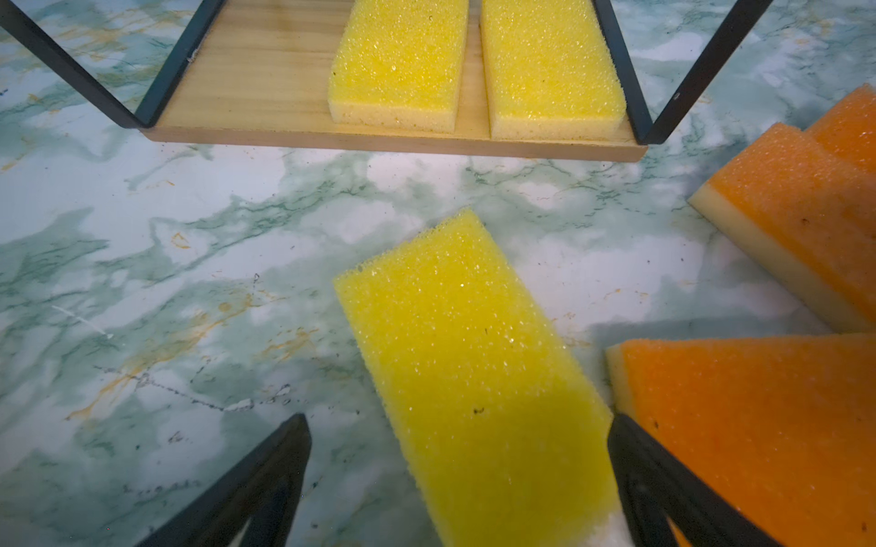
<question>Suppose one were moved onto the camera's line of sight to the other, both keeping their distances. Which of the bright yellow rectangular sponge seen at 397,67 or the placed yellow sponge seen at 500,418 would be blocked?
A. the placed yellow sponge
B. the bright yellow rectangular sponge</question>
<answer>B.</answer>
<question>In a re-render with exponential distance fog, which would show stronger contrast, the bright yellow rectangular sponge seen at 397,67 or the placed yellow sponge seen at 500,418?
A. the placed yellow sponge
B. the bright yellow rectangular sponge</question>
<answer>A.</answer>
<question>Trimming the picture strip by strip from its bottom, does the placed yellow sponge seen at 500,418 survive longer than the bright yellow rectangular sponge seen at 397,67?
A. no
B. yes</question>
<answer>A.</answer>
